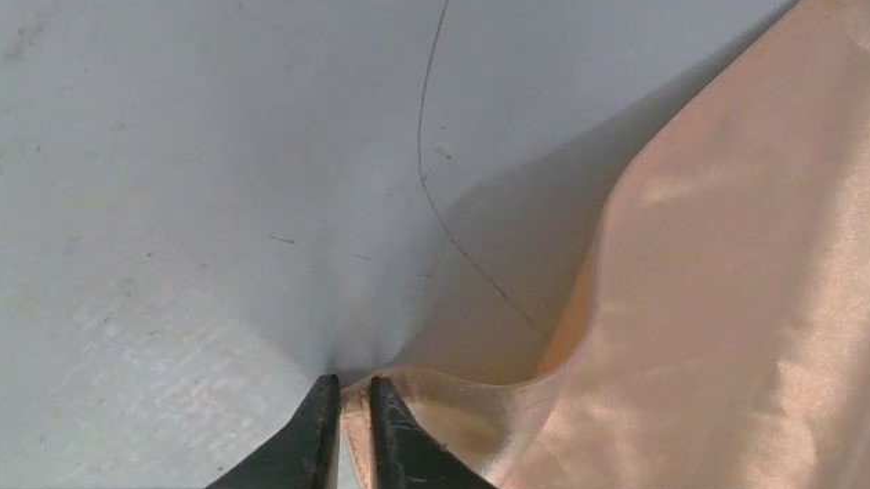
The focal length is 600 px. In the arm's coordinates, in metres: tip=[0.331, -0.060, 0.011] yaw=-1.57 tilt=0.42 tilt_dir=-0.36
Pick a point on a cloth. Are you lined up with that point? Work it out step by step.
Cloth: pixel (742, 305)
Where the gripper would land: (355, 385)
Offset right in the image ≈ 0.103 m
Offset up in the image ≈ 0.016 m
Image right, in the arm's axes = (cos(yaw), sin(yaw)) = (cos(-1.57), sin(-1.57)) = (0.001, -1.000)
Image up, in the arm's axes = (-sin(yaw), cos(yaw)) = (1.000, 0.001)
Move = offset right × image right + offset up × image up = 0.103 × (0.001, -1.000) + 0.016 × (1.000, 0.001) = (0.016, -0.103) m
New position = tip + move = (0.331, -0.060) + (0.016, -0.103) = (0.347, -0.163) m
Distance to move = √(0.016² + (-0.103)²) = 0.104 m
Lined up (within 0.02 m)? 0.104 ≥ 0.02, so no
